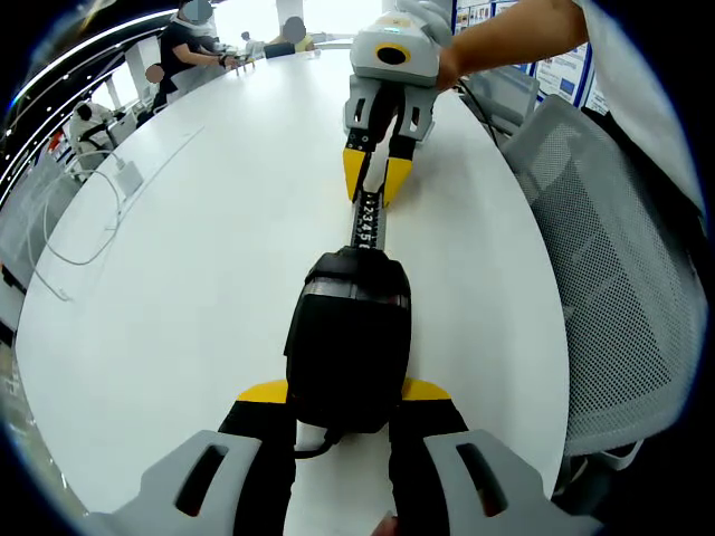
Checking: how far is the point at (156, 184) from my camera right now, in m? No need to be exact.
0.27 m.
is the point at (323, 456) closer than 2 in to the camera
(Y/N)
N.
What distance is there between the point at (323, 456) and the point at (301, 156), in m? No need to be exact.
0.31 m.
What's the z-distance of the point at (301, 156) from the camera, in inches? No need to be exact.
11 in.
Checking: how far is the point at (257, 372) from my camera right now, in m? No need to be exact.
0.14 m.
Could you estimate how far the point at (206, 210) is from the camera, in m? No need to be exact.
0.23 m.
